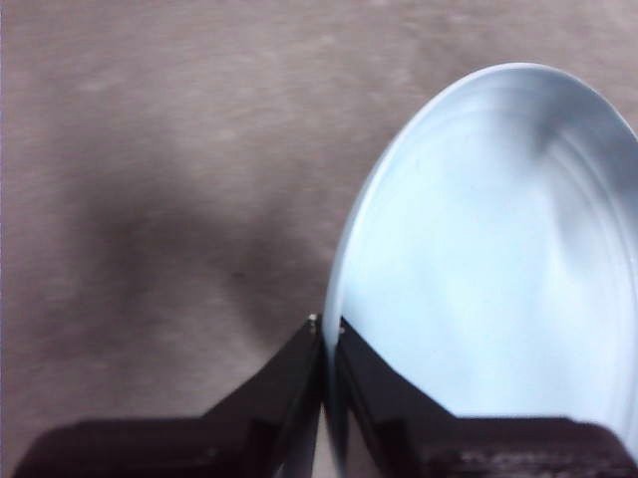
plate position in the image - (488,259)
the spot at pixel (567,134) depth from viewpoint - 8 in
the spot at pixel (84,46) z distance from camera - 13 in
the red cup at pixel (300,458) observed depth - Not in frame
